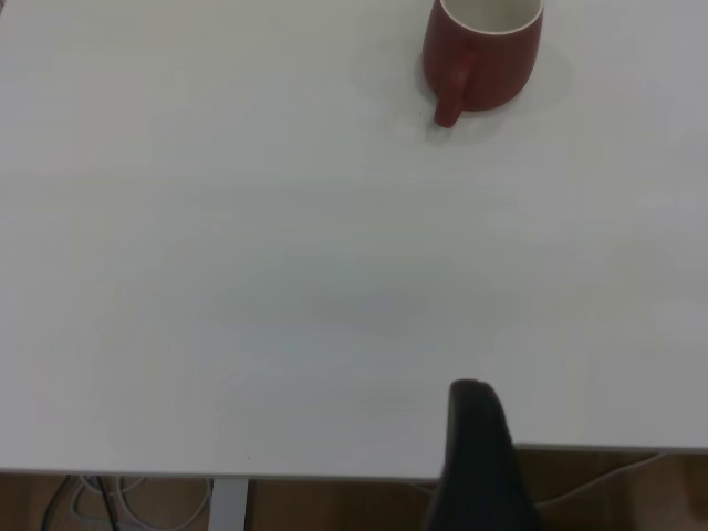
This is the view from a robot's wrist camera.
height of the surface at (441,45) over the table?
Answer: 5.2 centimeters
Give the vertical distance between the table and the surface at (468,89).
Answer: 3.4 centimeters
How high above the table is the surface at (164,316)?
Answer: 0.0 centimeters
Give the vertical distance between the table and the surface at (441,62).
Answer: 4.1 centimeters
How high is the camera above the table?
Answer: 45.7 centimeters
